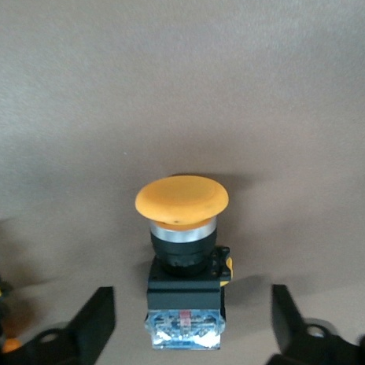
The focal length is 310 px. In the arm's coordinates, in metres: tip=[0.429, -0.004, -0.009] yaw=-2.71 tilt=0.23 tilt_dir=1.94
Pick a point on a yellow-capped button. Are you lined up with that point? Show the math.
Yellow-capped button: pixel (183, 256)
Spot straight below the gripper: (194, 295)
Error right in the image: about -0.001 m
Error up in the image: about 0.041 m
Image right, in the arm's axes = (cos(yaw), sin(yaw)) = (cos(-2.71), sin(-2.71)) = (-0.908, -0.418)
Image up, in the arm's axes = (-sin(yaw), cos(yaw)) = (0.418, -0.908)
Move = error right * image right + error up * image up = -0.001 * (-0.908, -0.418) + 0.041 * (0.418, -0.908) = (0.018, -0.037) m
Goal = tip + move = (0.429, -0.004) + (0.018, -0.037) = (0.447, -0.041) m
Distance to move = sqrt(0.018^2 + (-0.037)^2) = 0.041 m
Lined up (within 0.02 m)? 0.041 >= 0.02, so no
